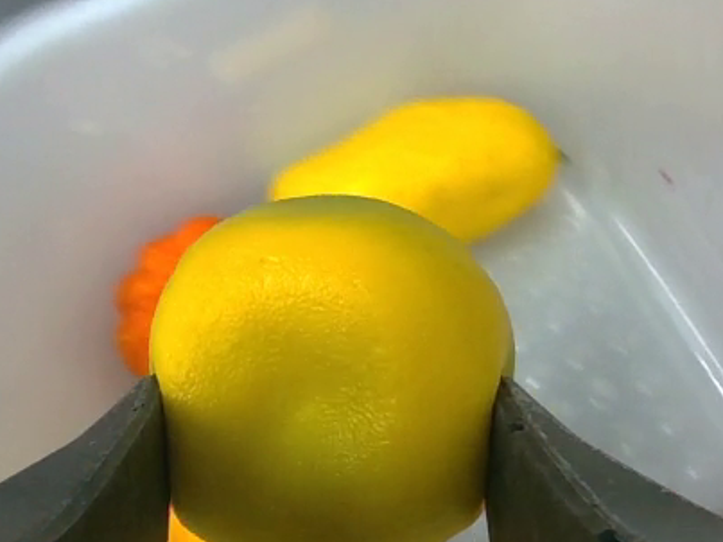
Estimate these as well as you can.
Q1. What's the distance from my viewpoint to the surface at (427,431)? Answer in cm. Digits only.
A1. 12.3

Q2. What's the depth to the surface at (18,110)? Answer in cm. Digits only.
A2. 26.2

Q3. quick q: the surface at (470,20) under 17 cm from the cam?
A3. no

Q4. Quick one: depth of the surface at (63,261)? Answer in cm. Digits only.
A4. 29.2

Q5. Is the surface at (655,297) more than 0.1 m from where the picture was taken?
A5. yes

